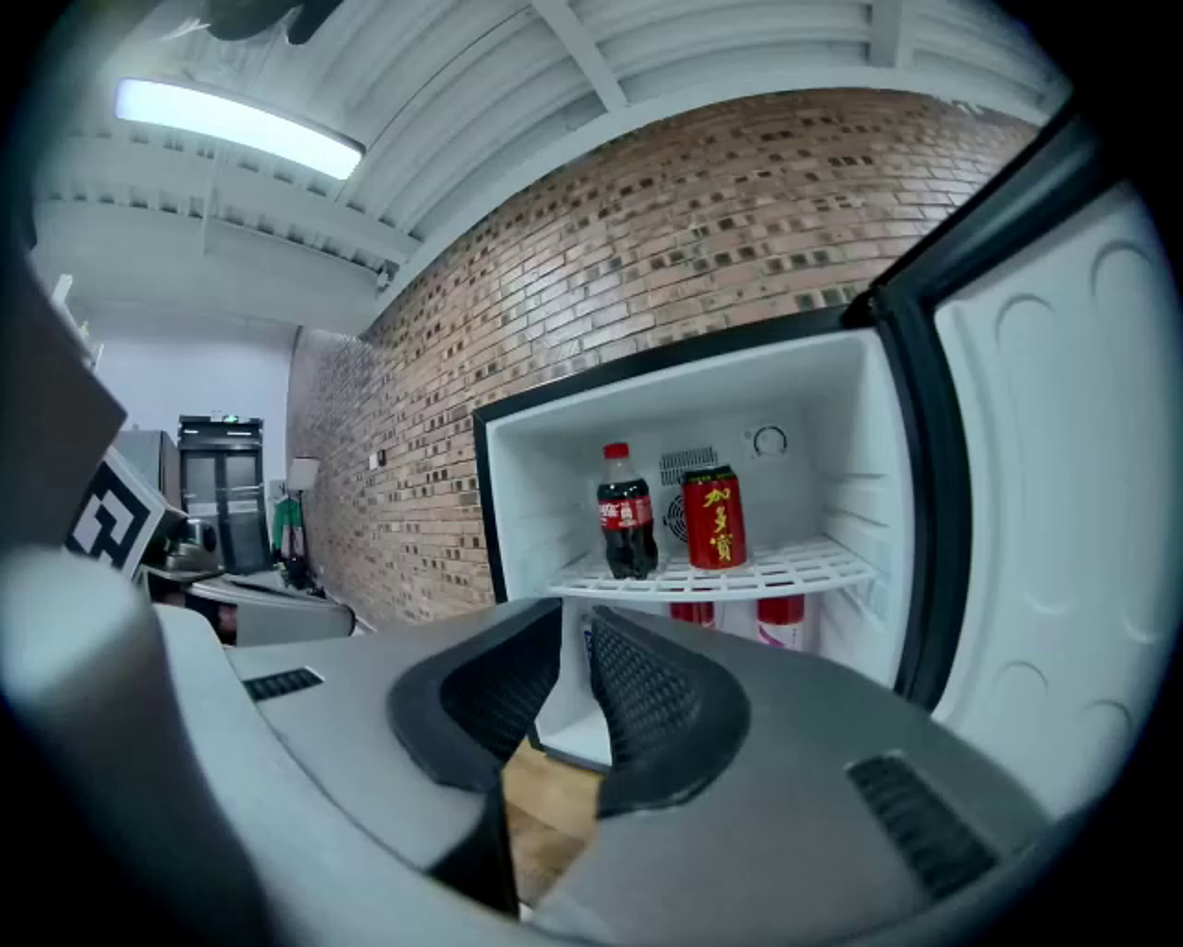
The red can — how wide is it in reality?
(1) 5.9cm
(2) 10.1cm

1

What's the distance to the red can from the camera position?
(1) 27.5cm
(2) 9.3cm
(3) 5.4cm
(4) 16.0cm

1

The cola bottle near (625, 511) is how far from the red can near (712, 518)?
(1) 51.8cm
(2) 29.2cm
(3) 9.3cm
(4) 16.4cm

3

